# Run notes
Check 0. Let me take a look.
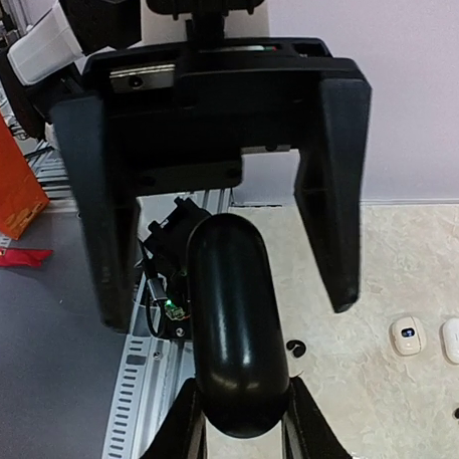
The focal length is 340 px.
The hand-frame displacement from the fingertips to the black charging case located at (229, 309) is four millimetres to the left, thirty-two millimetres up and two millimetres forward.
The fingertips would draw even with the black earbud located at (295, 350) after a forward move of two hundred forty-eight millimetres.
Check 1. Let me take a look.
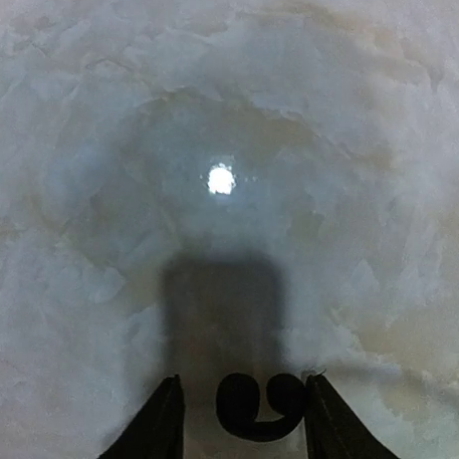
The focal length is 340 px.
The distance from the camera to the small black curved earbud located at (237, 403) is ninety-four millimetres.
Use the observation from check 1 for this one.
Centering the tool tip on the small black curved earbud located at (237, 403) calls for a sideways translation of two millimetres to the left.
